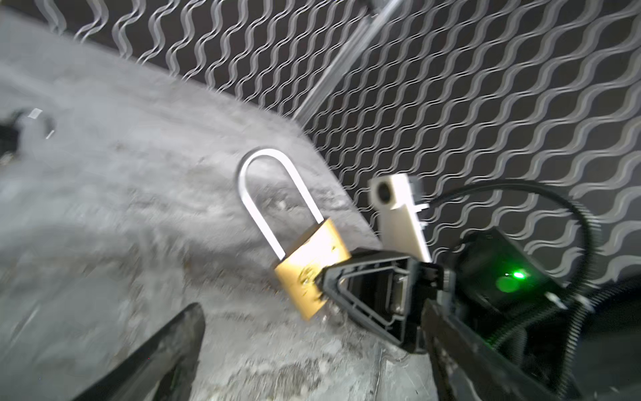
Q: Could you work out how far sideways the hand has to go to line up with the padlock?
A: Right: 0.5 centimeters.
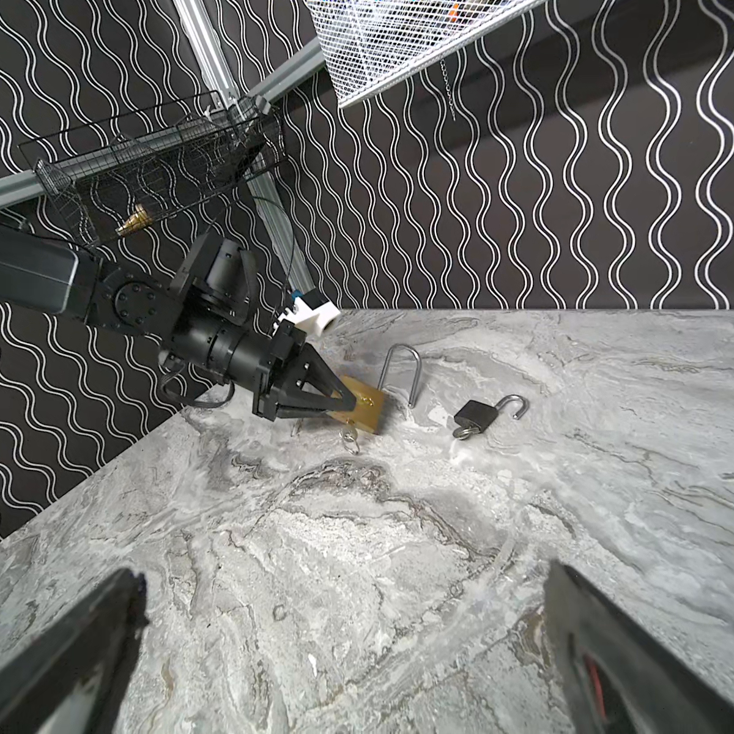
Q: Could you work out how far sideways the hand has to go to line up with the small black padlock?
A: Right: 13.4 centimeters.
